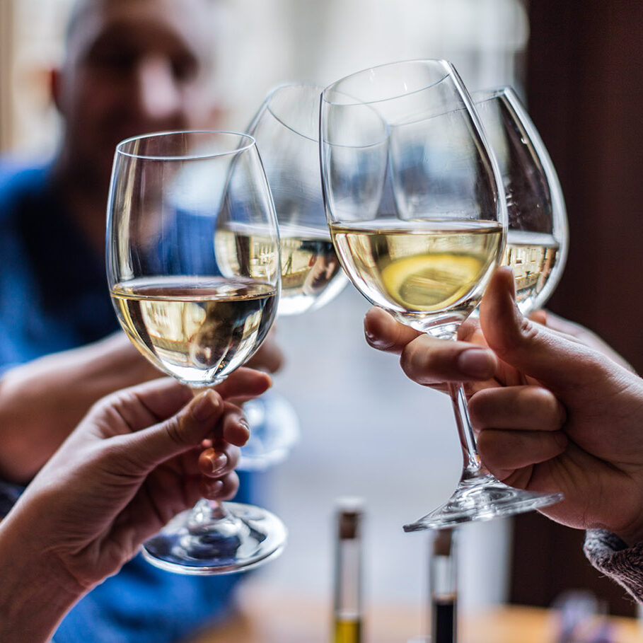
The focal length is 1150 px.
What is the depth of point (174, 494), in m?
0.64
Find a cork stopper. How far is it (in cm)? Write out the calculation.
Pixel: (349, 518)
Endpoints: (347, 540), (350, 498)
Span in pixels = sqrt((350 - 347)^2 + (540 - 498)^2) = 42 px
True span ≈ 2.5 cm
Distance = focal length * true span / span in pixels = 1150 * 2.5 / 42 = 68.5 cm
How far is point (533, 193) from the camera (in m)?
0.58
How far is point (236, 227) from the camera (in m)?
0.53
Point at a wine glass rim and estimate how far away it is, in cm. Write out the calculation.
Pixel: (187, 156)
Endpoints: (116, 148), (255, 142)
Span in pixels = sqrt((255 - 116)^2 + (148 - 142)^2) = 139 px
True span ≈ 6.3 cm
Distance = focal length * true span / span in pixels = 1150 * 6.3 / 139 = 52.1 cm
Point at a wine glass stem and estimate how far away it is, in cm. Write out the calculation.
Pixel: (463, 417)
Endpoints: (445, 325), (474, 477)
Span in pixels = sqrt((474 - 445)^2 + (477 - 325)^2) = 155 px
True span ≈ 7.1 cm
Distance = focal length * true span / span in pixels = 1150 * 7.1 / 155 = 52.7 cm
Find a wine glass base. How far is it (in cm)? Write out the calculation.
Pixel: (482, 504)
Endpoints: (404, 525), (561, 493)
Span in pixels = sqrt((561 - 404)^2 + (525 - 493)^2) = 160 px
True span ≈ 7.0 cm
Distance = focal length * true span / span in pixels = 1150 * 7.0 / 160 = 50.3 cm
